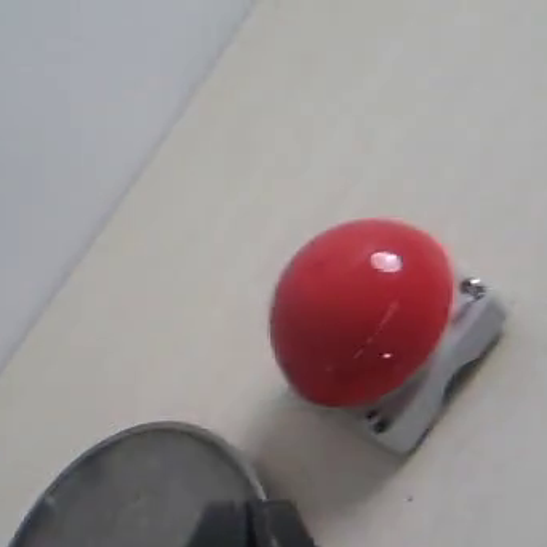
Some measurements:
The real width of the red button is roughly 7.7 cm.
Seen from the camera, the red button lies at a depth of 32.1 cm.
